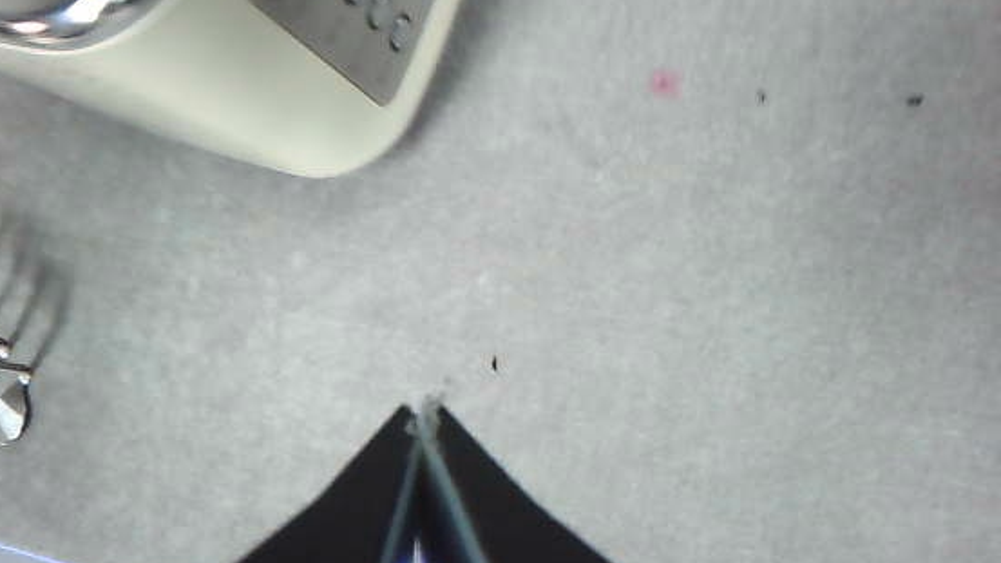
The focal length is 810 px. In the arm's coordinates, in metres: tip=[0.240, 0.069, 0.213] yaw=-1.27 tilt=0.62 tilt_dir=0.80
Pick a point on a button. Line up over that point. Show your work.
Button: pixel (379, 11)
Spot straight below the gripper: (596, 411)
Gap right in the image ~ -0.060 m
Gap up in the image ~ 0.137 m
Image right, in the arm's axes = (cos(yaw), sin(yaw)) = (cos(-1.27), sin(-1.27)) = (0.296, -0.955)
Image up, in the arm's axes = (-sin(yaw), cos(yaw)) = (0.955, 0.296)
Move = gap right * image right + gap up * image up = -0.060 * (0.296, -0.955) + 0.137 * (0.955, 0.296) = (0.113, 0.098) m
Goal = tip + move = (0.240, 0.069) + (0.113, 0.098) = (0.353, 0.167) m
Length of the move = sqrt(0.113**2 + 0.098**2) = 0.150 m
Already lined up (within 0.02 m)? 0.150 >= 0.02, so no
